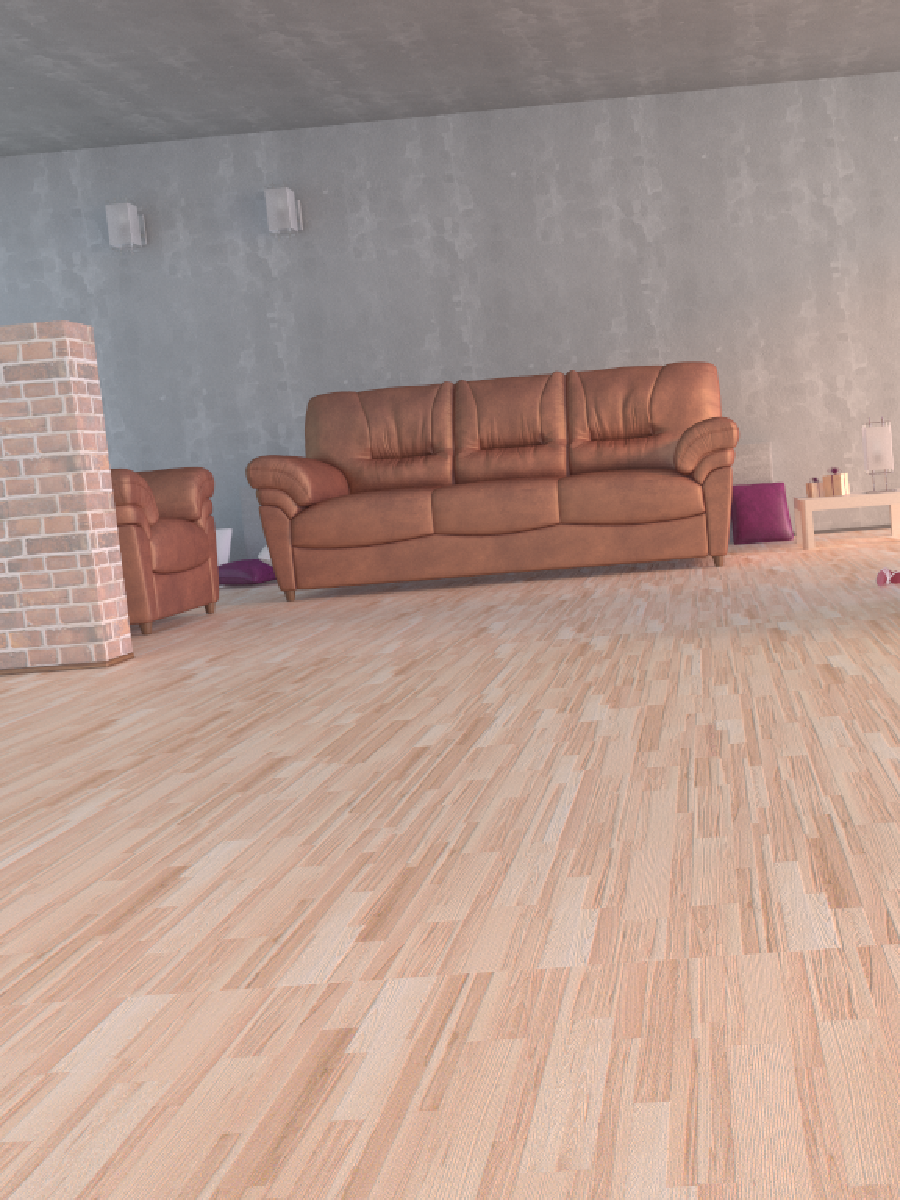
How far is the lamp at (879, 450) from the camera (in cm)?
685.5
